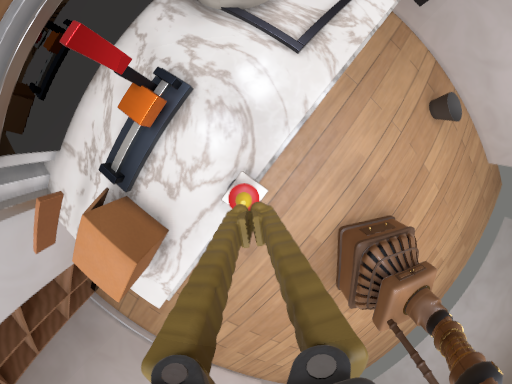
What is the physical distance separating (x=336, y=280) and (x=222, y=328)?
1.141m

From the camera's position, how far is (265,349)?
1.657 metres

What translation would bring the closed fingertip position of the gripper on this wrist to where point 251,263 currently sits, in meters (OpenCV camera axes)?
(-0.028, 0.500, 1.197)

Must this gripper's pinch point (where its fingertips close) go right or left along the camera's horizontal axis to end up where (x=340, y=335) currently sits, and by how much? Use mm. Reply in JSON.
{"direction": "right", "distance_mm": 36}

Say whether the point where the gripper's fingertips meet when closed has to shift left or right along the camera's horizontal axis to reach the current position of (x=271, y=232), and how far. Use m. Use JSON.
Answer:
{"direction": "right", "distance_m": 0.018}

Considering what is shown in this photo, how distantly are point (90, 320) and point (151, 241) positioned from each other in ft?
6.906

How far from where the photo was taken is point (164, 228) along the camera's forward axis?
1.299 ft

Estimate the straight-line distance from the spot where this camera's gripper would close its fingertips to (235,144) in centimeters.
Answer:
19.4

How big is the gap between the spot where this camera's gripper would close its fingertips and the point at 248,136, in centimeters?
20.0

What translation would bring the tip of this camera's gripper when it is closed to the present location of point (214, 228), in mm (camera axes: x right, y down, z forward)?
(-81, 42, 176)

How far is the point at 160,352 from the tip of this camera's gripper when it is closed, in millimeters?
184

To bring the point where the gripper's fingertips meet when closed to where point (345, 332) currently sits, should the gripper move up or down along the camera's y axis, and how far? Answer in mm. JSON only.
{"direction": "down", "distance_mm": 16}

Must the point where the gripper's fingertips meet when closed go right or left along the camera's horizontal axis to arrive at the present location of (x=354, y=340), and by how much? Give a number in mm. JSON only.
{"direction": "right", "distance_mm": 39}

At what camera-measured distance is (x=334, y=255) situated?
143.7cm

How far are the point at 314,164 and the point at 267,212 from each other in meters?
1.170

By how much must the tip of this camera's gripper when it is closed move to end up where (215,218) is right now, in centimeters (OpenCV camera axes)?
(-7.8, 2.1, 17.2)

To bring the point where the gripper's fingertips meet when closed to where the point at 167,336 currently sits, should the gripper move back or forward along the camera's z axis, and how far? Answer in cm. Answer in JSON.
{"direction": "back", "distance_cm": 17.1}

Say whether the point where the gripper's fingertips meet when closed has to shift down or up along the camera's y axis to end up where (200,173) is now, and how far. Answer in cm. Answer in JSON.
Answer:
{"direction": "up", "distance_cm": 7.1}

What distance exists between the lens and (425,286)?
2.352 ft

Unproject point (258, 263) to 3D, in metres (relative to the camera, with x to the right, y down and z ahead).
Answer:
(0.019, 0.535, 1.429)
